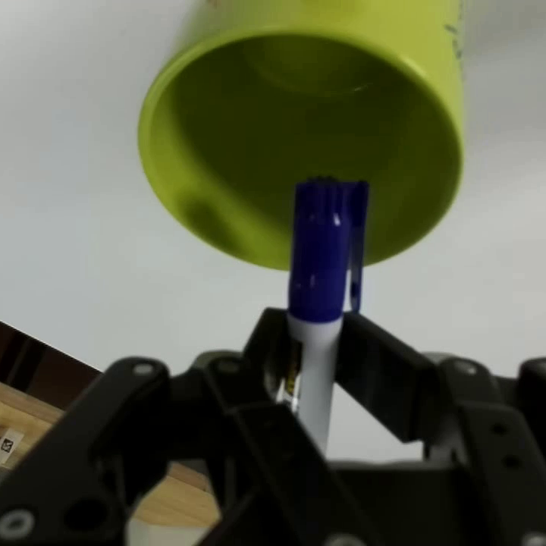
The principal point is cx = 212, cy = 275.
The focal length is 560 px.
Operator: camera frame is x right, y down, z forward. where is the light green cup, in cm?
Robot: (3.9, -7.7, 23.0)
